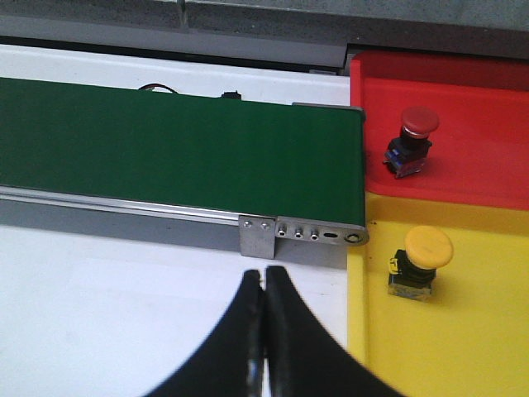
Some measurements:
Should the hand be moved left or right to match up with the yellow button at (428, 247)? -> right
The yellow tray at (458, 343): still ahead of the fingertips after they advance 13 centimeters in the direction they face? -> Yes.
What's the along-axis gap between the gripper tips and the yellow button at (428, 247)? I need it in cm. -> 19.2
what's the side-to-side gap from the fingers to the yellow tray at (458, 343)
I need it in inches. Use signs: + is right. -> 6.4
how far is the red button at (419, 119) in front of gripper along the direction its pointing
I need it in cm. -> 31.6
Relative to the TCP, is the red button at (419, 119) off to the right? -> Yes.
